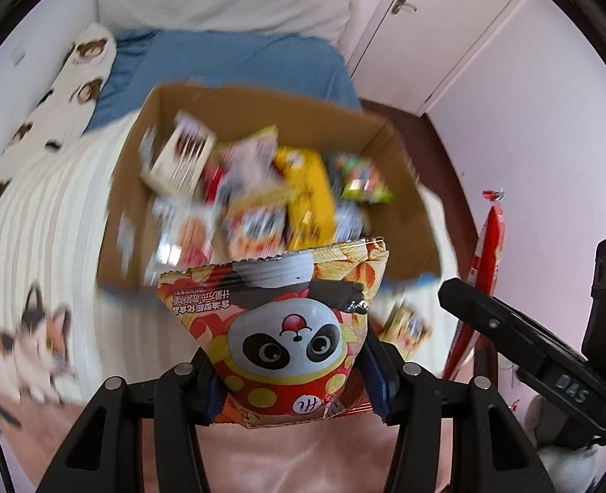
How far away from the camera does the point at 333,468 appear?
25.8cm

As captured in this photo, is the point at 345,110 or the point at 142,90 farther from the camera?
the point at 142,90

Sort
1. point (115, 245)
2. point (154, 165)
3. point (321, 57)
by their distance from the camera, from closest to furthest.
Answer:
point (115, 245)
point (154, 165)
point (321, 57)

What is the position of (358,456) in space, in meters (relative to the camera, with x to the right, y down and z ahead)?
(0.087, 0.317, 0.277)

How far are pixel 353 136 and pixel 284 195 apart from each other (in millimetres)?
156

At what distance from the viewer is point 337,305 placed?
0.083 m

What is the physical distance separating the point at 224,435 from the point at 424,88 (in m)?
2.406

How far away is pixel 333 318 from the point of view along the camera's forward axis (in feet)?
0.270

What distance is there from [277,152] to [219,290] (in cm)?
28.4

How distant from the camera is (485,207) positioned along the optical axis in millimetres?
1510

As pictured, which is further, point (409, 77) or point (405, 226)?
point (409, 77)

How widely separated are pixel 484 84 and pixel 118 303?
2.355m

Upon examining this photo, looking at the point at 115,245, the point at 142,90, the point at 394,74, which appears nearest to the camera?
the point at 115,245

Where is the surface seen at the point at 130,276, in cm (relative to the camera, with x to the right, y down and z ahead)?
(-17.4, 2.9, 21.1)

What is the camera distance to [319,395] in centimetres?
9.0

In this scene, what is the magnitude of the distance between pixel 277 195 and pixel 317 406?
0.792ft

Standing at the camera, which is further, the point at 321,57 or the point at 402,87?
the point at 402,87

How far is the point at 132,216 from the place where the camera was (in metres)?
0.214

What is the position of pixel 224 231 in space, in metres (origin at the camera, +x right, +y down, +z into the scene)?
(-0.089, -0.017, 0.277)

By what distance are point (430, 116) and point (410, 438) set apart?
2.519m

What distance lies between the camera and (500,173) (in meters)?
1.342

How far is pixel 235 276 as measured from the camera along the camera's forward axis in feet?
0.264

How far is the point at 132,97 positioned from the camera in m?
0.748
